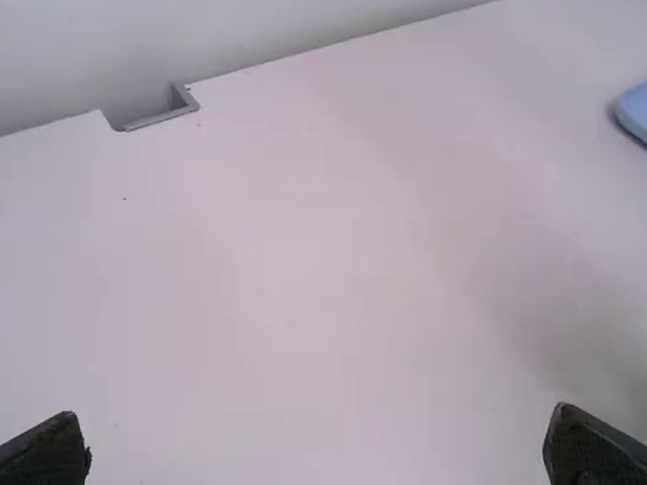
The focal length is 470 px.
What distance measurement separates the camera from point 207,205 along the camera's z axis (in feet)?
1.001

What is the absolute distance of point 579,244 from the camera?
34.6cm

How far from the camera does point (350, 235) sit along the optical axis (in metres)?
0.311

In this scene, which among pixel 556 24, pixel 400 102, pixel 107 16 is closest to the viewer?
pixel 107 16

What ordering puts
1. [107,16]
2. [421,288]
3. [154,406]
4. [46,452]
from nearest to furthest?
[46,452]
[154,406]
[421,288]
[107,16]

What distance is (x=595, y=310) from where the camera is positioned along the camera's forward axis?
12.32 inches

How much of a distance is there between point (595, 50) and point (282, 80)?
36.9 cm

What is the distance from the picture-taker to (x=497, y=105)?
433 mm

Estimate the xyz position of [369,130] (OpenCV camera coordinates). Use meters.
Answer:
(0.036, -0.089, 0.380)

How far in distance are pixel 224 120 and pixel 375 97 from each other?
0.436ft

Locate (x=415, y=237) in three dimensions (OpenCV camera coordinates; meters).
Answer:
(0.062, -0.003, 0.321)

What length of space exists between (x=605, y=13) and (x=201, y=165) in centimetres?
56.0

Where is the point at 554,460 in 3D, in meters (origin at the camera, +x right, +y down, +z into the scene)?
(0.045, 0.043, 0.091)

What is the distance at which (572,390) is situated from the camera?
0.898 ft

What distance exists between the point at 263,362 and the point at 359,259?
3.64 inches

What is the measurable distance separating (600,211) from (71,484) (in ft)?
1.302

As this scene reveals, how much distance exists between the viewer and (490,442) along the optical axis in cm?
24.6

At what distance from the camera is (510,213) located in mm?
353

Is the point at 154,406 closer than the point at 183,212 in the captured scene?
Yes

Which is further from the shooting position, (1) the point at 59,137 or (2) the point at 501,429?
(1) the point at 59,137

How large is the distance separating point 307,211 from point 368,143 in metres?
0.089

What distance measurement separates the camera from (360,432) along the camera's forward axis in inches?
9.29

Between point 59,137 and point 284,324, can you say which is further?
point 59,137
